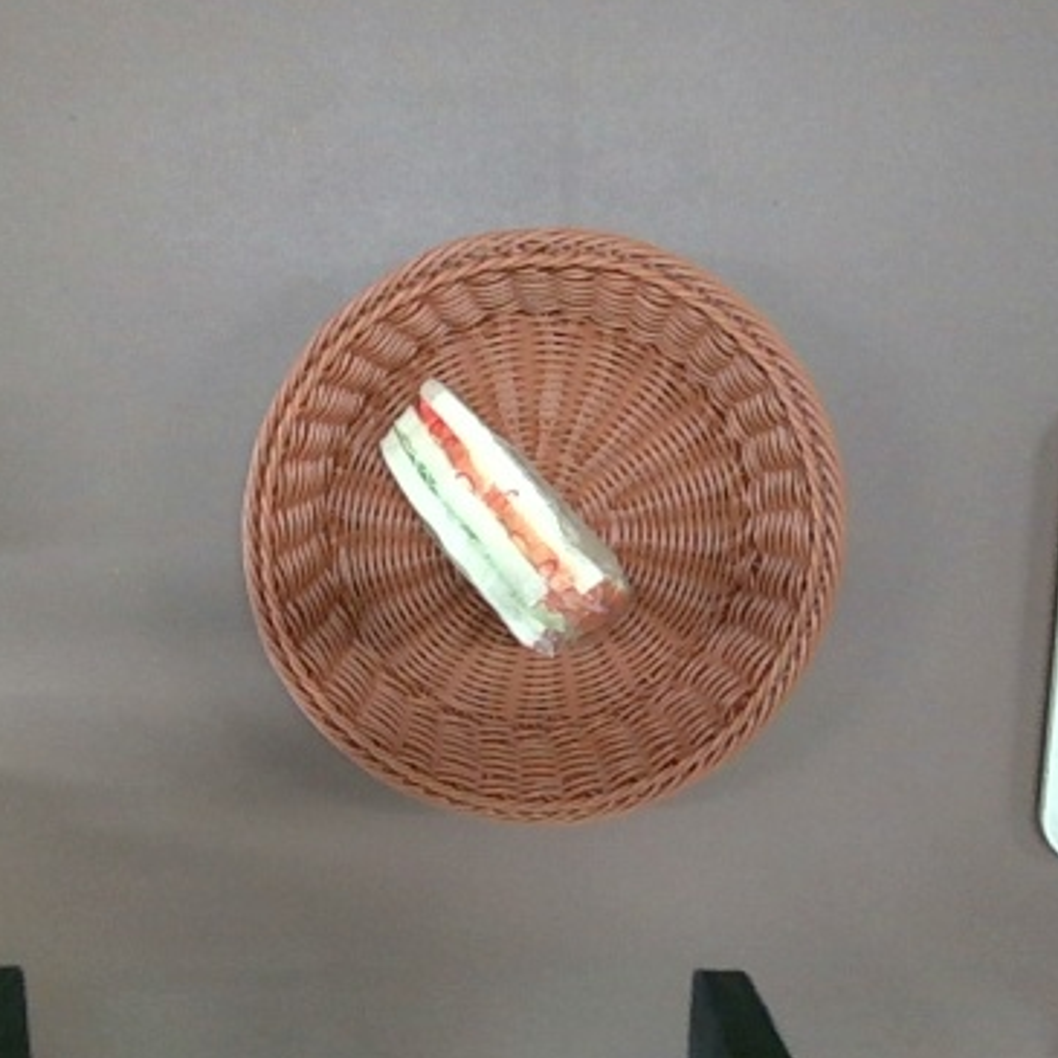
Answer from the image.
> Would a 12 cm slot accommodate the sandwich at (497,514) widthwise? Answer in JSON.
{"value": true}
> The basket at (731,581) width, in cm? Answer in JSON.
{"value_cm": 28.9}
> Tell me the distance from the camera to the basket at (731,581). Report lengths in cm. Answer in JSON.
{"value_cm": 59.1}
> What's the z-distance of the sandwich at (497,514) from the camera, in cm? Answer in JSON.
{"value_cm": 50.4}
